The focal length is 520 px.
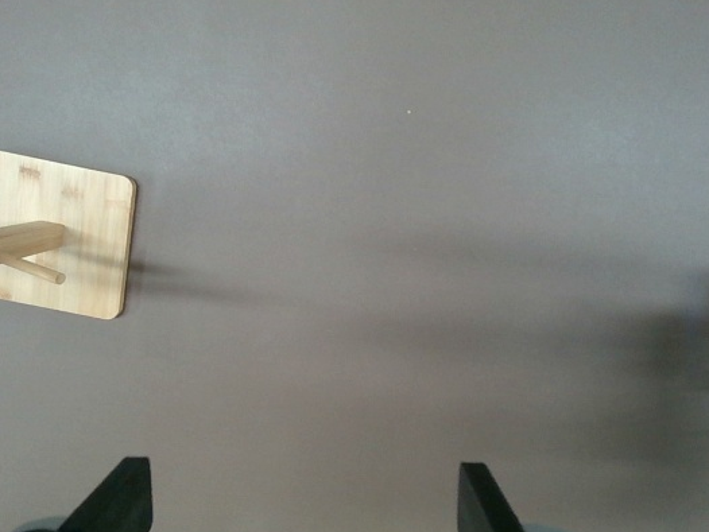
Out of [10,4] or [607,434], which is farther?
[607,434]

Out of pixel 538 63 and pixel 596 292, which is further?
pixel 596 292

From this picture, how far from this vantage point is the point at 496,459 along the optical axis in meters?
0.627

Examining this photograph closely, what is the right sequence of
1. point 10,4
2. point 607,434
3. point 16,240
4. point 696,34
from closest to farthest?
point 16,240
point 10,4
point 696,34
point 607,434

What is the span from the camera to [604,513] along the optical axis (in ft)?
2.118

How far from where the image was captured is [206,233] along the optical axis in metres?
0.569

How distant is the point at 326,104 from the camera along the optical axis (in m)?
0.553

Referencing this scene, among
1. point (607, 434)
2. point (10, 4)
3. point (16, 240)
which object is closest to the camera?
point (16, 240)

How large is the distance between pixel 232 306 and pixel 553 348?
37.2cm

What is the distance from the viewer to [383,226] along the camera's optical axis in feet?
1.890

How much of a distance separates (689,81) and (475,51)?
0.229 m

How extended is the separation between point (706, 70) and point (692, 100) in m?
0.031

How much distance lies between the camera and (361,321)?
59.2cm

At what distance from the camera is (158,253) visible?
57.1cm

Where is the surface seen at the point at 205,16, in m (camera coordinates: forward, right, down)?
(0.533, -0.151, -0.251)

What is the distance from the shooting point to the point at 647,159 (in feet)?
1.892

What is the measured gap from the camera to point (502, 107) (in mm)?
561

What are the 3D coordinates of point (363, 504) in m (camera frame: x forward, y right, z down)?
(0.631, 0.011, 0.295)

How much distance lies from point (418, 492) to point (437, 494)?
0.078 ft

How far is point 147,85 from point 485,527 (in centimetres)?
54.7

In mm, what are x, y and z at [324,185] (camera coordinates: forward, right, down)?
(566, -33, -86)

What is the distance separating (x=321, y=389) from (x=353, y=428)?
6.3 centimetres

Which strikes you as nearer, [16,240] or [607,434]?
[16,240]
